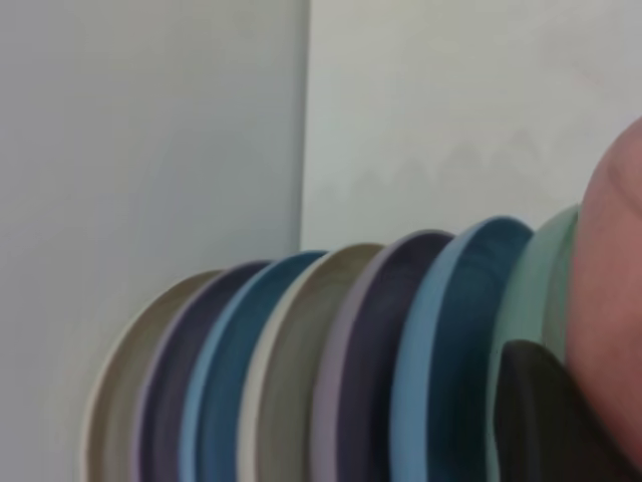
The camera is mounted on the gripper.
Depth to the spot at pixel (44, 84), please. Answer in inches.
roughly 14.0in
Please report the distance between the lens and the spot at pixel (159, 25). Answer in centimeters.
roughly 42.0cm
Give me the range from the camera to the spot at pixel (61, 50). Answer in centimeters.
roughly 36.5cm
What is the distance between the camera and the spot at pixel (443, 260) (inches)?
roughly 10.0in
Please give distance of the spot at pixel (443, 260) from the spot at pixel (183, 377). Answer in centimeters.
roughly 14.1cm
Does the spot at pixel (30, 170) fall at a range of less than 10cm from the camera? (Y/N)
N
